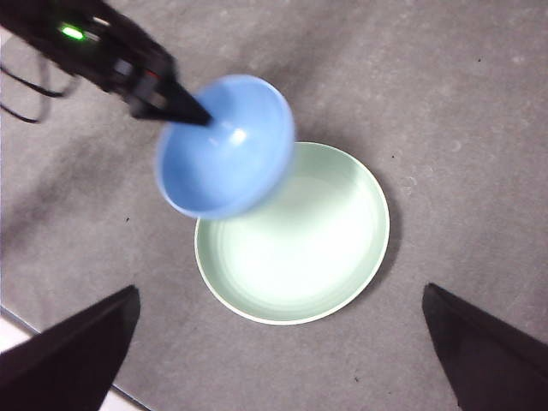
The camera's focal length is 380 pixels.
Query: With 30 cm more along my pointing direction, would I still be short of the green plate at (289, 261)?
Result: No
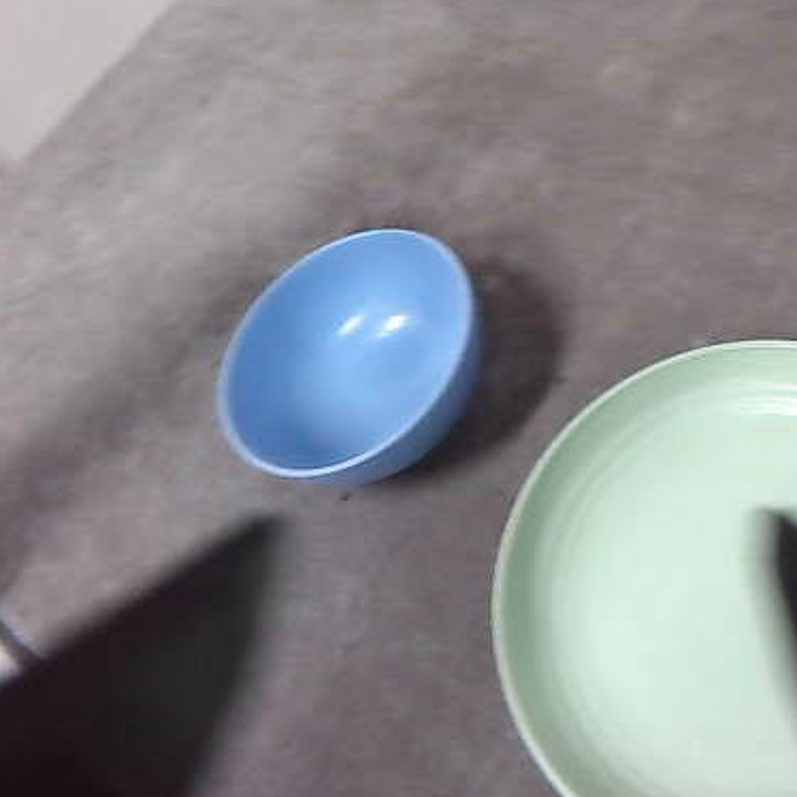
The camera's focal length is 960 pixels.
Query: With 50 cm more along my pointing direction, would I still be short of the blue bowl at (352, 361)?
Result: No
